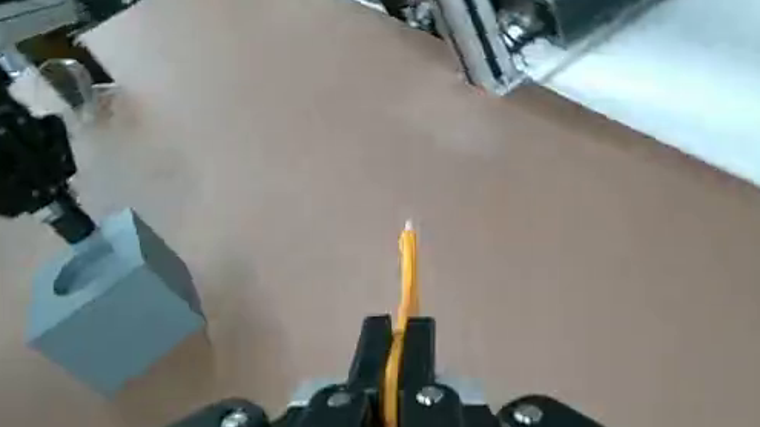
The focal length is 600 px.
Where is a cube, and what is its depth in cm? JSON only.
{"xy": [114, 301], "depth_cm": 42.3}
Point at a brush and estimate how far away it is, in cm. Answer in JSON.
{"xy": [406, 287], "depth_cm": 17.7}
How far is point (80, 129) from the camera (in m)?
0.922
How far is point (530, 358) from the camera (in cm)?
34.5
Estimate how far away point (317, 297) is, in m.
0.450
